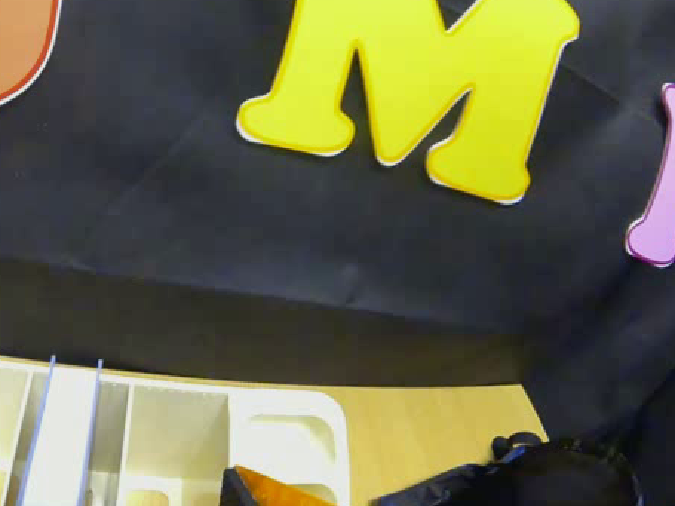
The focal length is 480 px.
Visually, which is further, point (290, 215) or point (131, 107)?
point (290, 215)

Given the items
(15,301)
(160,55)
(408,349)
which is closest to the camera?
(160,55)

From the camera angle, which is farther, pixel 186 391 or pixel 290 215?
pixel 290 215

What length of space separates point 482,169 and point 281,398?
1.081 feet

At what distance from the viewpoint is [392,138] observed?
43.3cm

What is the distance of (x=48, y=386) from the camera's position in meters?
0.219

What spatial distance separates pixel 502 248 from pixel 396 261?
149mm

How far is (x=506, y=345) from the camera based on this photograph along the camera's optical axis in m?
0.697

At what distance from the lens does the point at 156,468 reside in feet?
1.277

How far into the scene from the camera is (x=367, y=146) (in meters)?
0.431

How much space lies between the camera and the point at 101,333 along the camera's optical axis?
478 millimetres

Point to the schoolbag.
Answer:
(543, 490)

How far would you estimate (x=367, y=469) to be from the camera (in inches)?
21.50

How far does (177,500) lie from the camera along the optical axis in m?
0.387

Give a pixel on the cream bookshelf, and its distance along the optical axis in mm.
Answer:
(276, 439), 340 mm

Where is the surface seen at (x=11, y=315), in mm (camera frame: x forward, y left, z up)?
(425, 357, -80)

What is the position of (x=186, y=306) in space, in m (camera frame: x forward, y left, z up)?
(0.482, 0.161, -0.066)

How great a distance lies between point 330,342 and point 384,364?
0.378 ft

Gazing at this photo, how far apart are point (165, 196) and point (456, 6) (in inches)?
13.66
